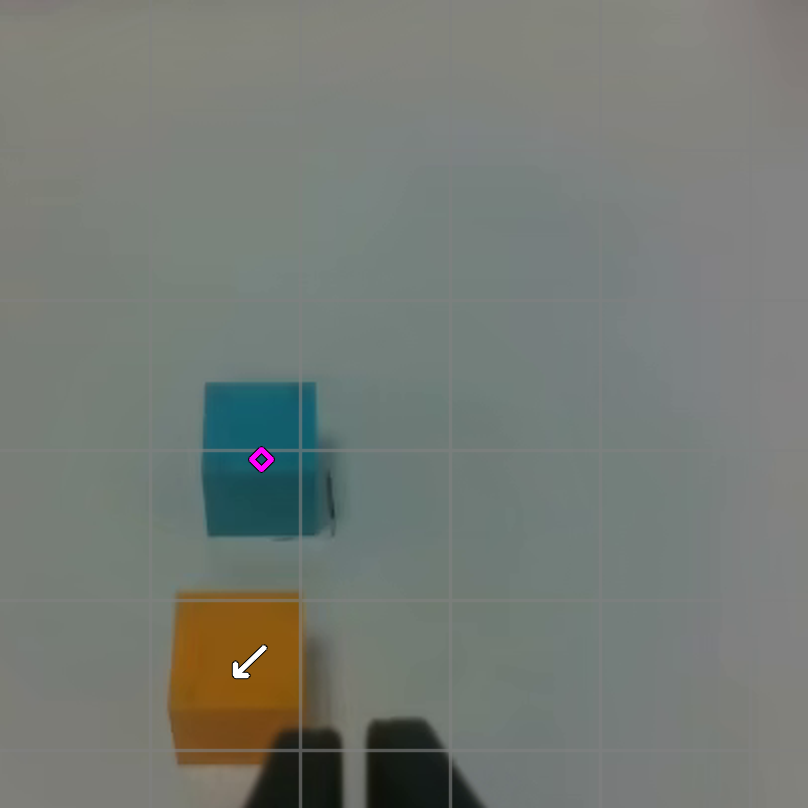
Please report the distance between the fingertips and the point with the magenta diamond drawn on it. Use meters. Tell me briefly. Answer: I'd put it at 0.299 metres.
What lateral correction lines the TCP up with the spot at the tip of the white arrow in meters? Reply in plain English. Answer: 0.016 metres left to line up with the spot at the tip of the white arrow.
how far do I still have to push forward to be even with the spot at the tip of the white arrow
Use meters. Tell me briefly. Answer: 0.215 metres along the approach axis.
